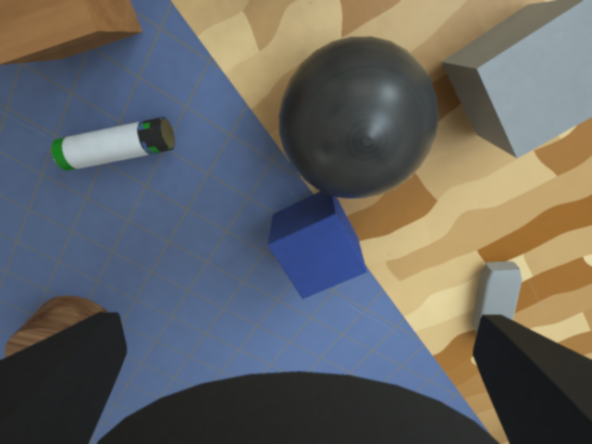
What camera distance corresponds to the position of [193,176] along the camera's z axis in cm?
18.1

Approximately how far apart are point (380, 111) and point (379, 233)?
3.56 inches

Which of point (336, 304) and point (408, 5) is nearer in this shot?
point (408, 5)

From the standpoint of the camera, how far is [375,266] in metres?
0.200

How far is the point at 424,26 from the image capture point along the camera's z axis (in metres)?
0.151

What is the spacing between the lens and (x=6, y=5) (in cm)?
11.8

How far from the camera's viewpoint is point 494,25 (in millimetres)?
150

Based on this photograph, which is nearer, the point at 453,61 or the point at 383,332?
the point at 453,61

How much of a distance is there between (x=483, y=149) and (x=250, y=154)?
10.6 cm

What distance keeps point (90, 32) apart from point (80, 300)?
0.485 ft

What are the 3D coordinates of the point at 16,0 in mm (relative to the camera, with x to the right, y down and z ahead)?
(-86, -68, 117)

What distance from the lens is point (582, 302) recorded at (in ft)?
0.681

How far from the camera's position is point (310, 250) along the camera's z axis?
0.526ft

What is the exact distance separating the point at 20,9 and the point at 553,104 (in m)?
0.174

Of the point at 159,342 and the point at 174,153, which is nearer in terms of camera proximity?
the point at 174,153

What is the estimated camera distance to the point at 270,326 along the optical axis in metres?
0.220

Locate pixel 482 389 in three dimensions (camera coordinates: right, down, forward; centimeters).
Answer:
(11.7, 10.5, 23.9)
